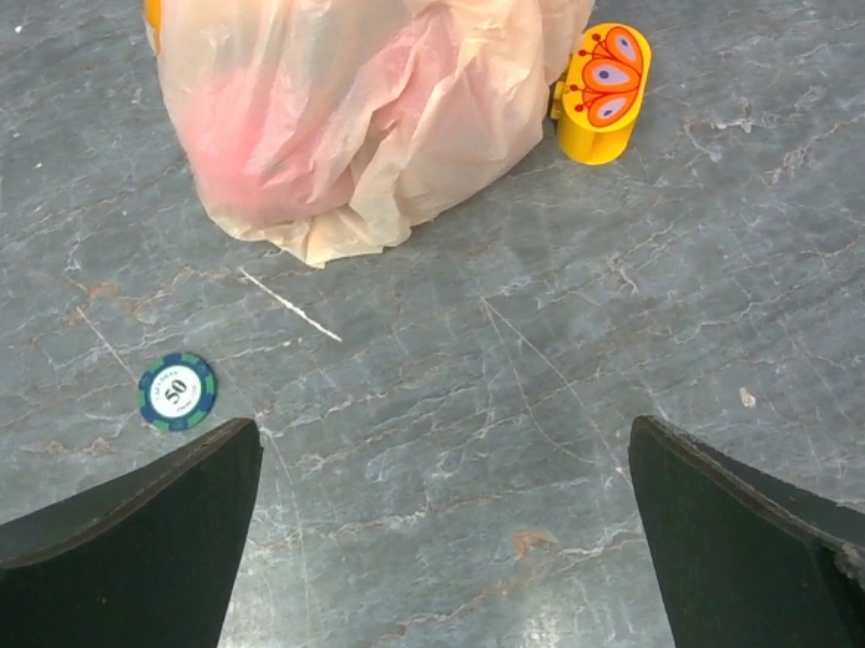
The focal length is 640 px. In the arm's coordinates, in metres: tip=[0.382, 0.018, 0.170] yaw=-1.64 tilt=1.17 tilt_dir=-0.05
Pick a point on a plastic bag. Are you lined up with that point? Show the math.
Plastic bag: pixel (359, 107)
Spot straight below the gripper: (465, 486)
Offset right in the image: about -0.039 m
Offset up in the image: about 0.149 m
Image right, in the arm's axes = (cos(yaw), sin(yaw)) = (cos(-1.64), sin(-1.64)) = (-0.069, -0.998)
Image up, in the arm's axes = (-sin(yaw), cos(yaw)) = (0.998, -0.069)
Move = offset right * image right + offset up * image up = -0.039 * (-0.069, -0.998) + 0.149 * (0.998, -0.069) = (0.151, 0.029) m
New position = tip + move = (0.382, 0.018) + (0.151, 0.029) = (0.533, 0.047) m
Distance to move = sqrt(0.151^2 + 0.029^2) = 0.154 m
Lined up (within 0.02 m)? 0.154 >= 0.02, so no
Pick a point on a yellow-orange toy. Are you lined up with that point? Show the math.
Yellow-orange toy: pixel (598, 95)
Spot straight below the gripper: (465, 486)
Offset right in the image: about 0.069 m
Offset up in the image: about 0.185 m
Image right, in the arm's axes = (cos(yaw), sin(yaw)) = (cos(-1.64), sin(-1.64)) = (-0.069, -0.998)
Image up, in the arm's axes = (-sin(yaw), cos(yaw)) = (0.998, -0.069)
Move = offset right * image right + offset up * image up = 0.069 * (-0.069, -0.998) + 0.185 * (0.998, -0.069) = (0.180, -0.082) m
New position = tip + move = (0.382, 0.018) + (0.180, -0.082) = (0.562, -0.064) m
Distance to move = sqrt(0.180^2 + (-0.082)^2) = 0.198 m
Lined up (within 0.02 m)? 0.198 >= 0.02, so no
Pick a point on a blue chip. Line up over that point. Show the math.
Blue chip: pixel (177, 383)
Spot straight below the gripper: (465, 486)
Offset right in the image: about -0.143 m
Offset up in the image: about 0.052 m
Image right, in the arm's axes = (cos(yaw), sin(yaw)) = (cos(-1.64), sin(-1.64)) = (-0.069, -0.998)
Image up, in the arm's axes = (-sin(yaw), cos(yaw)) = (0.998, -0.069)
Move = offset right * image right + offset up * image up = -0.143 * (-0.069, -0.998) + 0.052 * (0.998, -0.069) = (0.062, 0.139) m
New position = tip + move = (0.382, 0.018) + (0.062, 0.139) = (0.444, 0.157) m
Distance to move = sqrt(0.062^2 + 0.139^2) = 0.152 m
Lined up before moving (within 0.02 m)? 0.152 >= 0.02, so no
